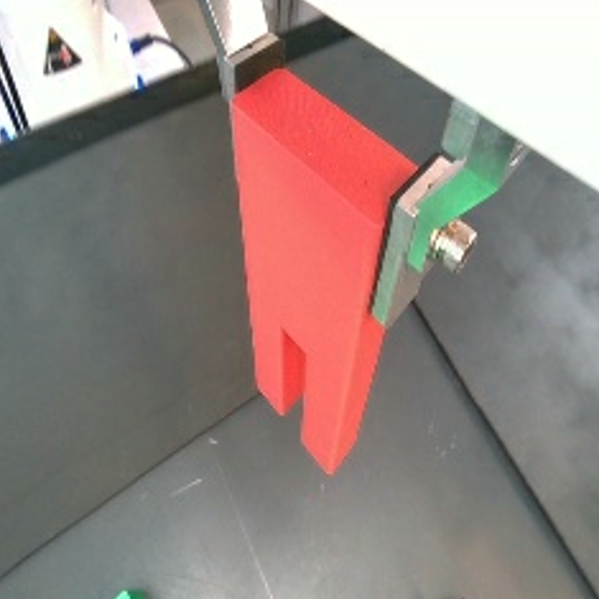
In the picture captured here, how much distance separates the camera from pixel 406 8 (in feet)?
0.26

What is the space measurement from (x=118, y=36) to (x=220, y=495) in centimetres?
38.8

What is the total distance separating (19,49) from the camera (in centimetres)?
36.7

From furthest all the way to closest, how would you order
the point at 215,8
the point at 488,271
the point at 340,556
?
1. the point at 488,271
2. the point at 340,556
3. the point at 215,8

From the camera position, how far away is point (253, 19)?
14.0cm

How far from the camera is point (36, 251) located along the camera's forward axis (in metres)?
0.28

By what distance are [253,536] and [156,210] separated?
227 mm

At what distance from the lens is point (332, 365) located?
0.565 ft

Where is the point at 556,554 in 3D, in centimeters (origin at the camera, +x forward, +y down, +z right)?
(37.6, 18.1, 24.4)

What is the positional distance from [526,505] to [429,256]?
0.37m

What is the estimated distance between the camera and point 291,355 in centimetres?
21.7

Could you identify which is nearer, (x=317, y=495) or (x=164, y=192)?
(x=164, y=192)

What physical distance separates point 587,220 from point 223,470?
1.237 ft

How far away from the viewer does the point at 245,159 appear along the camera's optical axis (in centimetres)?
14.9

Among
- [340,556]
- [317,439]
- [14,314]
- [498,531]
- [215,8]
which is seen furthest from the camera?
[498,531]

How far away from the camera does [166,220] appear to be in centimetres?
32.0

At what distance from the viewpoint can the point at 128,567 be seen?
1.091 feet

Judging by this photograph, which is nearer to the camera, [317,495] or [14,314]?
[14,314]

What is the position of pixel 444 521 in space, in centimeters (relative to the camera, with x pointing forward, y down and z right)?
(37.5, 15.7, 13.7)

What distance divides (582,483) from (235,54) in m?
0.41

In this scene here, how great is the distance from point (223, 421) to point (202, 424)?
0.02 metres

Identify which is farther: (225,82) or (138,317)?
(138,317)

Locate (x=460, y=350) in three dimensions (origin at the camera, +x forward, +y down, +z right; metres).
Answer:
(0.424, 0.041, 0.170)
